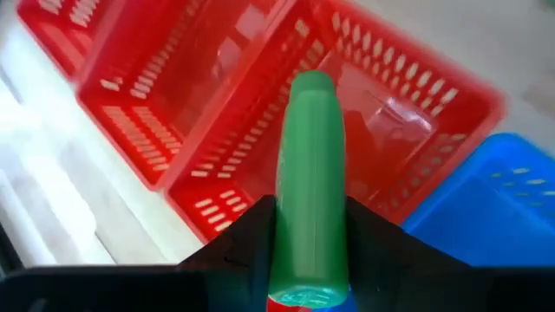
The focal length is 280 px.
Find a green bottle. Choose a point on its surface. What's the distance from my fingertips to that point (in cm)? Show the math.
Where the fingertips would meet: pixel (306, 207), depth ≈ 11.0 cm
Green bottle: pixel (309, 278), depth ≈ 7.8 cm
Ahead = object depth − fingertip depth = 7.8 − 11.0 = -3.2 cm
Right of the fingertips ≈ -0.2 cm
Down from the fingertips ≈ 1.4 cm
Total distance = √(ahead² + right² + down²) = √((-3.2)² + (-0.2)² + 1.4²) = 3.5 cm
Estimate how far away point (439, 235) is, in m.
0.165
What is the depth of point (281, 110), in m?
0.206
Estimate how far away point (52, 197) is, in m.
0.322
